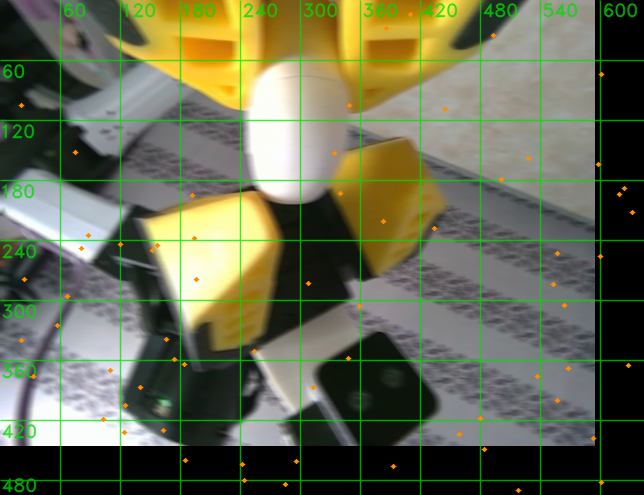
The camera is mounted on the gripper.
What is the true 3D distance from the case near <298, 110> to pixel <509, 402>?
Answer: 71.2 cm
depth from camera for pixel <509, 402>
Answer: 60.1 cm
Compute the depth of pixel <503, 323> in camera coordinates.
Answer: 65.2 cm
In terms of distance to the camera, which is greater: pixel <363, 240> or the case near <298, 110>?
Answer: Pixel <363, 240>
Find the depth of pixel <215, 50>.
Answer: 7.1 cm
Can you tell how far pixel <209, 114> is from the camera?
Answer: 79.8 cm
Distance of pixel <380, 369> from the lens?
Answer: 15.8 cm
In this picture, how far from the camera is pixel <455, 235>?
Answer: 71.3 cm
